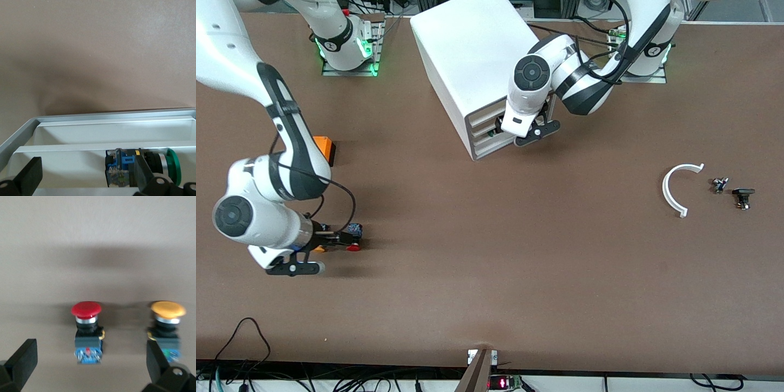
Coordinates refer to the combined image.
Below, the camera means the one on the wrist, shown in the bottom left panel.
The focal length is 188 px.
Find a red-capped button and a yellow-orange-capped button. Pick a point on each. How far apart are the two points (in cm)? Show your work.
Red-capped button: pixel (86, 309), depth ~ 24.4 cm
Yellow-orange-capped button: pixel (168, 310), depth ~ 23.8 cm
Offset across the image ~ 10.6 cm
Depth offset = 24.4 - 23.8 = 0.6 cm
Straight-line distance = sqrt(offset across the image**2 + depth offset**2) = sqrt(10.6**2 + 0.6**2) = 10.6 cm
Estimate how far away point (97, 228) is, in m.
0.246
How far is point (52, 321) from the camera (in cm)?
27.2
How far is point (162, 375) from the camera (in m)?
0.103
